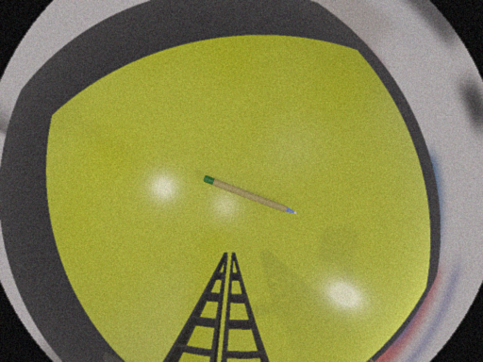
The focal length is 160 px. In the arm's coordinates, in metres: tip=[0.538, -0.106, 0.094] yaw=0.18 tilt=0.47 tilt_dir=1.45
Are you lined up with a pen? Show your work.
Pen: at (246, 194)
Going straight down, the gripper lands at: (224, 235)
Gap right in the image ≈ 0.029 m
Gap up in the image ≈ 0.060 m
Image right, in the arm's axes = (cos(yaw), sin(yaw)) = (cos(0.18), sin(0.18)) = (0.984, 0.179)
Image up, in the arm's axes = (-sin(yaw), cos(yaw)) = (-0.179, 0.984)
Move = gap right × image right + gap up × image up = 0.029 × (0.984, 0.179) + 0.060 × (-0.179, 0.984) = (0.018, 0.064) m
Target = tip + move = (0.538, -0.106) + (0.018, 0.064) = (0.556, -0.042) m
Length of the move = √(0.018² + 0.064²) = 0.066 m
Lined up (within 0.02 m)? 0.066 ≥ 0.02, so no
